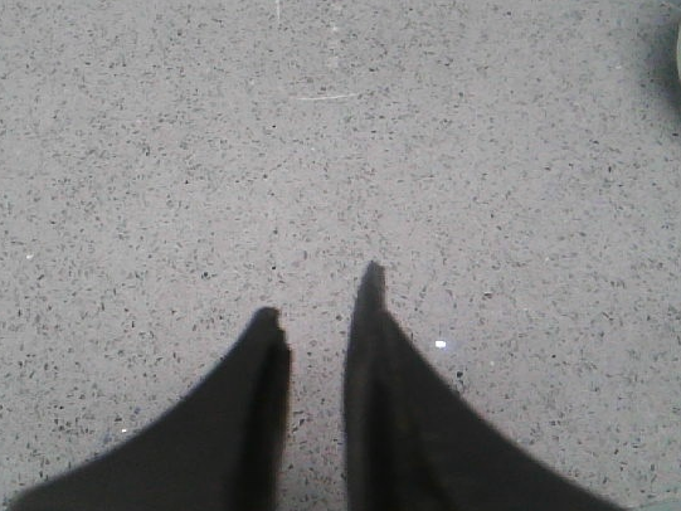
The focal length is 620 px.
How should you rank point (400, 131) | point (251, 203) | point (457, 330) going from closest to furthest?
point (457, 330) < point (251, 203) < point (400, 131)

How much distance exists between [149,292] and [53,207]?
70 mm

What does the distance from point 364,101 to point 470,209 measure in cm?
8.6

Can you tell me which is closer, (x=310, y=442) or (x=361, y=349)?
(x=361, y=349)

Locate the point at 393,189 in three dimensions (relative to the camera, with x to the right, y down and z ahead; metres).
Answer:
(0.028, -0.035, 0.323)

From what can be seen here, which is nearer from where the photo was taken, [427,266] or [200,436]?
[200,436]

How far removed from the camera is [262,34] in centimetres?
36.1

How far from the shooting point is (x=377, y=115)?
34.1cm

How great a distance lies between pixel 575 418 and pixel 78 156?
0.898 feet

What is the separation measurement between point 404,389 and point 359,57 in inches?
11.91

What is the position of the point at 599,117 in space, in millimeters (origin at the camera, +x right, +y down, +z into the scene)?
(144, -77, 346)

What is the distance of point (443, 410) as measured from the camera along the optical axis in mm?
81

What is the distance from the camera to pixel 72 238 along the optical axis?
30.5 centimetres

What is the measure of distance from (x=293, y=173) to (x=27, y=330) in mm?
147

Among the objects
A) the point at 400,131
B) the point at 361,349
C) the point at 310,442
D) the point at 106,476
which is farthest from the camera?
the point at 400,131

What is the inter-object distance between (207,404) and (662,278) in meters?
0.288

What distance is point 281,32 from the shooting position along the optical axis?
363 millimetres

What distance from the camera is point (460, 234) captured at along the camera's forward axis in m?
0.315

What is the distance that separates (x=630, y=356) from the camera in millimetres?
293

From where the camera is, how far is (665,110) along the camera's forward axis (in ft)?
1.146

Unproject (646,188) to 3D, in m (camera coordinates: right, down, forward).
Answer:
(0.160, -0.035, 0.329)

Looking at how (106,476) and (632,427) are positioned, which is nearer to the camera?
(106,476)

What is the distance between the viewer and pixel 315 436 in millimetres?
273
